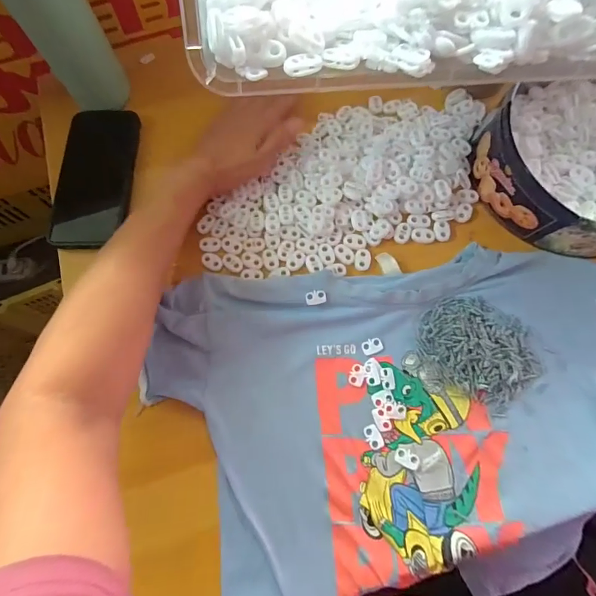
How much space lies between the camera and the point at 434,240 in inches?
15.86

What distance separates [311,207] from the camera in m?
0.394

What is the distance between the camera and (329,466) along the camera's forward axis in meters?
0.356

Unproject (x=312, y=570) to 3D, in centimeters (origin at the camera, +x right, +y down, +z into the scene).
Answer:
(0.8, 20.8, 34.5)

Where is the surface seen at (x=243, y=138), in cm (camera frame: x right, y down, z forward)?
(-5.3, -15.7, 35.8)

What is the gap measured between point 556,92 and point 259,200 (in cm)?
33.2

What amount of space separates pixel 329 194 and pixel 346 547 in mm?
302

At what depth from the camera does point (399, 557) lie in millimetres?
350

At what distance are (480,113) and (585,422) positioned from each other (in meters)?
0.312

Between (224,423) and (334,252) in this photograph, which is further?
(334,252)

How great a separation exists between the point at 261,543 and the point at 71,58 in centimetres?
47.2

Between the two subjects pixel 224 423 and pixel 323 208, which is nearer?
pixel 224 423

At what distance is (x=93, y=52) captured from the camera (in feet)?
1.155

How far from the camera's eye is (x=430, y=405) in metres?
0.374

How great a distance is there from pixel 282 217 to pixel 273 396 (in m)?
0.171

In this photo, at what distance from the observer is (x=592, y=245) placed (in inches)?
14.71

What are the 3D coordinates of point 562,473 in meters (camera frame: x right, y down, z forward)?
(0.210, 0.136, 0.367)

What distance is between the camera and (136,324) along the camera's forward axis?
0.292 metres

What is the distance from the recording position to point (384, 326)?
381mm
